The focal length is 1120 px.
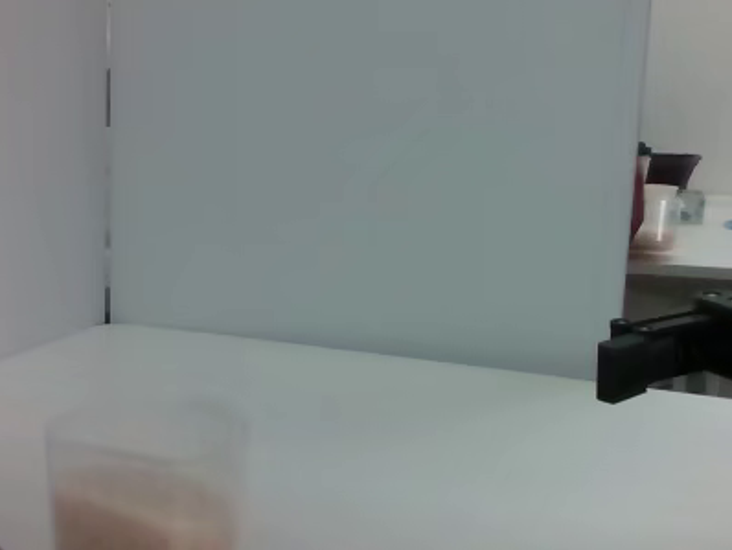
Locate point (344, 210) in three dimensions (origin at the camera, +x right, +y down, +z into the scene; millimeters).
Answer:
(-16, -48, 829)

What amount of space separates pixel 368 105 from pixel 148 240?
0.211m

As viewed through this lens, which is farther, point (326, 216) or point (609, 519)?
point (326, 216)

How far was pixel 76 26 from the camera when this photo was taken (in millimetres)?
820

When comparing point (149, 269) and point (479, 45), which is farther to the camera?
point (149, 269)

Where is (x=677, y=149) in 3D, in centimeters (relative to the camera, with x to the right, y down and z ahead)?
(62.2, -25.1, 229.0)

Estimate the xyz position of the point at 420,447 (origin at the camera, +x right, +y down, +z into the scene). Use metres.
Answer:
(0.030, 0.096, 0.622)

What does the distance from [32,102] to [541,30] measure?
35.4 centimetres

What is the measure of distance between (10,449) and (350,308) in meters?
0.316

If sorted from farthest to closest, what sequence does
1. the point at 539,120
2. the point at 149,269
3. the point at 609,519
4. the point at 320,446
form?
the point at 149,269 → the point at 539,120 → the point at 320,446 → the point at 609,519

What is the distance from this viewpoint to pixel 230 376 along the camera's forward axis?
0.748 meters

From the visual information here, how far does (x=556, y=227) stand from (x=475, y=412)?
164 mm

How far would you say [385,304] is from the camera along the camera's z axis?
0.831 m

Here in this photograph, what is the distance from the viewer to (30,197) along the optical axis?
0.783 m

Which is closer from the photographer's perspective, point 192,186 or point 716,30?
point 192,186

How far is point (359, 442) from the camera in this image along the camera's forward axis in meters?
0.624

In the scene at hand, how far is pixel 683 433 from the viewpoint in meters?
0.671

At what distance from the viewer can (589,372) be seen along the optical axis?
793 mm

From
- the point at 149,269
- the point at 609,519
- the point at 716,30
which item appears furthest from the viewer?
the point at 716,30

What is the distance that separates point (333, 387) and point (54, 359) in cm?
20.0

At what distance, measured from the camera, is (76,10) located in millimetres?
818

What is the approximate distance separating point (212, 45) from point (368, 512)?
44.0cm

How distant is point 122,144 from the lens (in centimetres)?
87.5
